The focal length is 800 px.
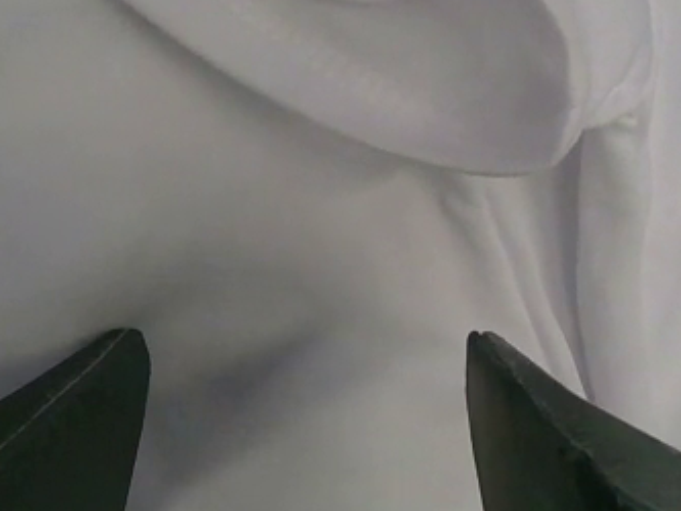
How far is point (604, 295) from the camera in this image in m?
0.20

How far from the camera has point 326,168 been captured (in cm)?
16.5

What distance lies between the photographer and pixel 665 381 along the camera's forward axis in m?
0.23

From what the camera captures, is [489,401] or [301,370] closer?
[489,401]

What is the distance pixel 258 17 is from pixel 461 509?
0.13 metres

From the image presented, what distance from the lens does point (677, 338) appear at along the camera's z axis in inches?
9.10

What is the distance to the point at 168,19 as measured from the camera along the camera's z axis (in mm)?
144

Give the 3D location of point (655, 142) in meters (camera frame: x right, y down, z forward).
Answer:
(0.085, -0.031, 0.213)

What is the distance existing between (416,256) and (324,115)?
0.04m

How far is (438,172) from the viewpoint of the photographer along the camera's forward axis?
178mm

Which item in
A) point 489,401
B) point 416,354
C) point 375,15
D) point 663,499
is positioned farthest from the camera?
point 416,354

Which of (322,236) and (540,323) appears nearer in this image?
(322,236)

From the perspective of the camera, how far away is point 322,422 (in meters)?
0.18

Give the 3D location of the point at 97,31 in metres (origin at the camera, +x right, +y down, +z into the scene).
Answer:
(-0.044, -0.040, 0.141)

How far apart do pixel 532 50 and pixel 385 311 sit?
0.214ft

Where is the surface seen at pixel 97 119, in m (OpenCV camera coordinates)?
(-0.044, -0.025, 0.144)

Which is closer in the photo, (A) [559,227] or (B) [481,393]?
(B) [481,393]

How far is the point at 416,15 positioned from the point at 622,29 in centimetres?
5.4

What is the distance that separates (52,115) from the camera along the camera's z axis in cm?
14.0

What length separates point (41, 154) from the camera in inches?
5.52

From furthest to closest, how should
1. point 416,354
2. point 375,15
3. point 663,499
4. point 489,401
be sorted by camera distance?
point 416,354 > point 375,15 > point 489,401 > point 663,499

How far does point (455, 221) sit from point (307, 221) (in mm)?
38

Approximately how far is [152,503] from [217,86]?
84 millimetres
